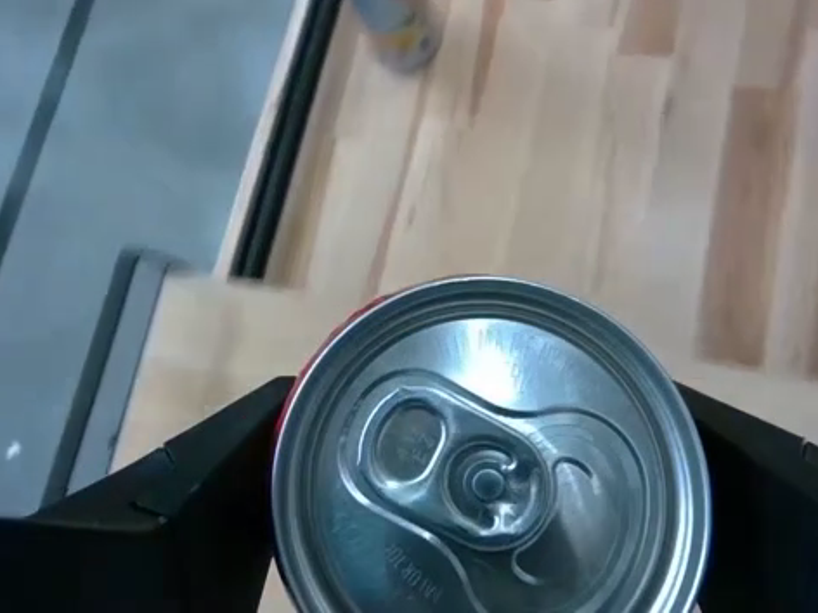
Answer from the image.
fingertips to the bright silver pull-tab lid @ 491,456 under 6 cm? Yes or no?
yes

